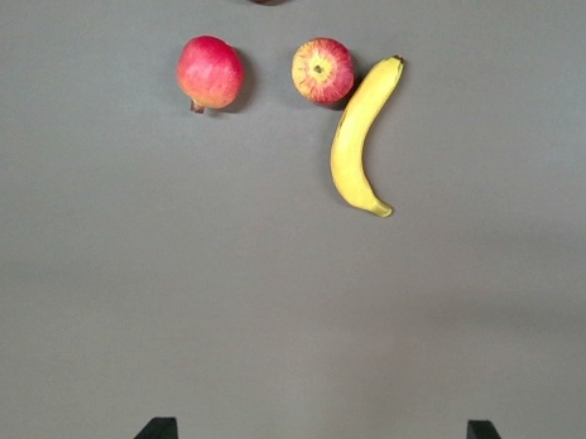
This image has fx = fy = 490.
the apple at (x=321, y=59) how wide
In inches, please.

The apple at (x=321, y=59): about 2.7 inches.

Can you estimate how far the banana at (x=380, y=81) is from the apple at (x=321, y=59) in inches?

Around 2.9 inches, point to point.

Need depth of the apple at (x=321, y=59) from the camera. In inches, please.

21.4 inches from the camera.

